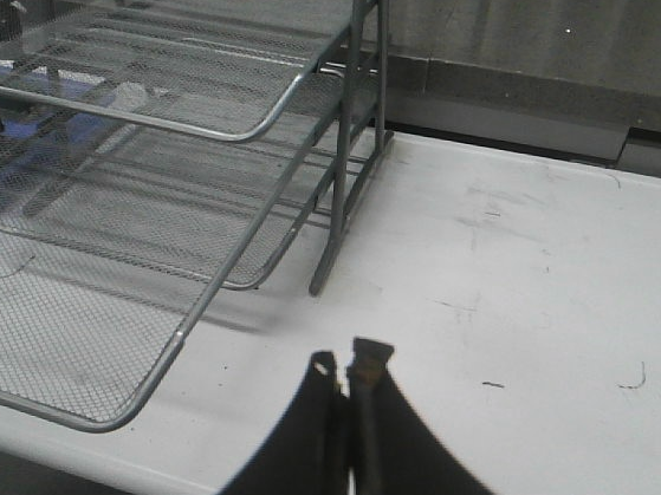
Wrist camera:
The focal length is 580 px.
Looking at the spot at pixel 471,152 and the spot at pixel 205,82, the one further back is the spot at pixel 471,152.
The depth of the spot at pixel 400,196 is 23.5 in.
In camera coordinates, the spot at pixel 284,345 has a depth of 17.2 in.
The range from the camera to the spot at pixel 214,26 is 20.0 in.
